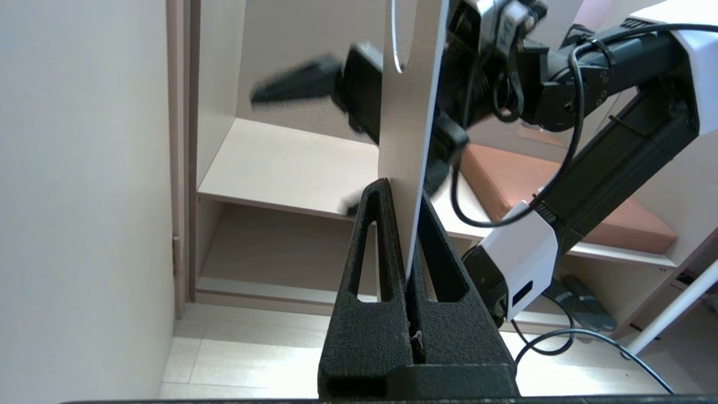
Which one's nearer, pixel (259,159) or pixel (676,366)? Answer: pixel (259,159)
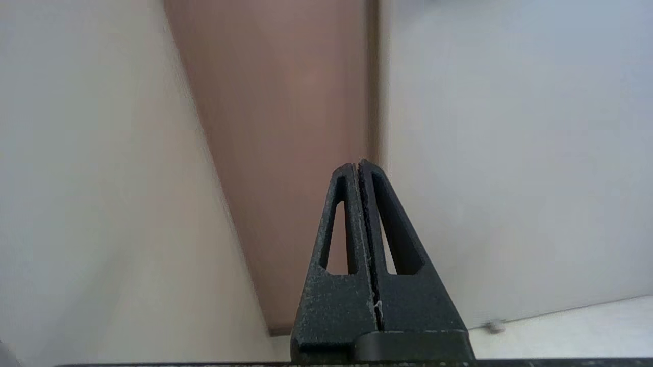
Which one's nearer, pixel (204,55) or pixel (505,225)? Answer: pixel (204,55)
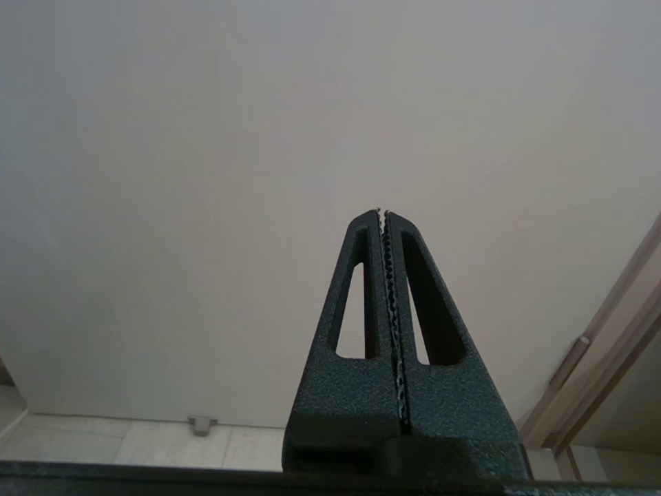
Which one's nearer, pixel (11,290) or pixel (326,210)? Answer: pixel (326,210)
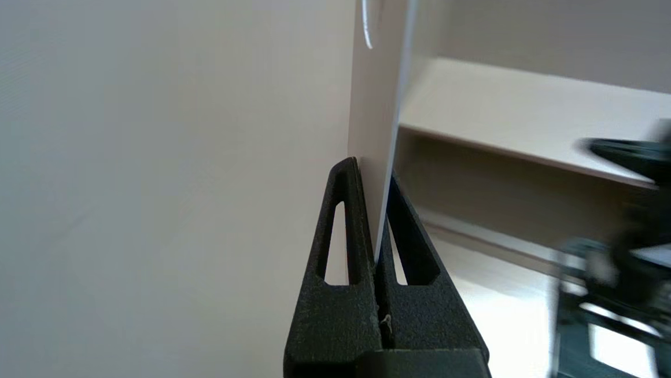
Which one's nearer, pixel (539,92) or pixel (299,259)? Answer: pixel (299,259)
